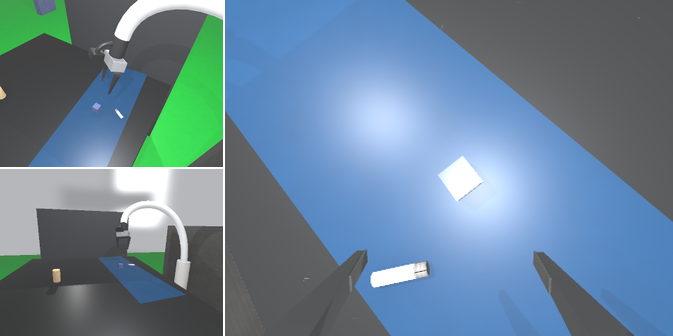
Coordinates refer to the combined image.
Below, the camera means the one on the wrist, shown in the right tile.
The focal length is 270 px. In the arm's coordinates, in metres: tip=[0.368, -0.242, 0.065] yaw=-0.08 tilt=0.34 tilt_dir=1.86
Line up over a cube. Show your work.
Cube: pixel (461, 178)
Spot straight below the gripper: (467, 223)
Gap right in the image ≈ -0.004 m
Gap up in the image ≈ 0.034 m
Image right, in the arm's axes = (cos(yaw), sin(yaw)) = (cos(-0.08), sin(-0.08)) = (0.997, -0.080)
Image up, in the arm's axes = (-sin(yaw), cos(yaw)) = (0.080, 0.997)
Move = gap right × image right + gap up × image up = -0.004 × (0.997, -0.080) + 0.034 × (0.080, 0.997) = (-0.001, 0.034) m
Target = tip + move = (0.368, -0.242) + (-0.001, 0.034) = (0.367, -0.208) m
Length of the move = √((-0.001)² + 0.034²) = 0.034 m
Lined up to begin with (within 0.02 m)? 0.034 ≥ 0.02, so no
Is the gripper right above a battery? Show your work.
Battery: pixel (400, 274)
Spot straight below the gripper: (467, 223)
Gap right in the image ≈ -0.050 m
Gap up in the image ≈ -0.036 m
Image right, in the arm's axes = (cos(yaw), sin(yaw)) = (cos(-0.08), sin(-0.08)) = (0.997, -0.080)
Image up, in the arm's axes = (-sin(yaw), cos(yaw)) = (0.080, 0.997)
Move = gap right × image right + gap up × image up = -0.050 × (0.997, -0.080) + (-0.036) × (0.080, 0.997) = (-0.053, -0.032) m
Target = tip + move = (0.368, -0.242) + (-0.053, -0.032) = (0.315, -0.274) m
Length of the move = √((-0.053)² + (-0.032)²) = 0.062 m
Lined up (within 0.02 m)? 0.062 ≥ 0.02, so no
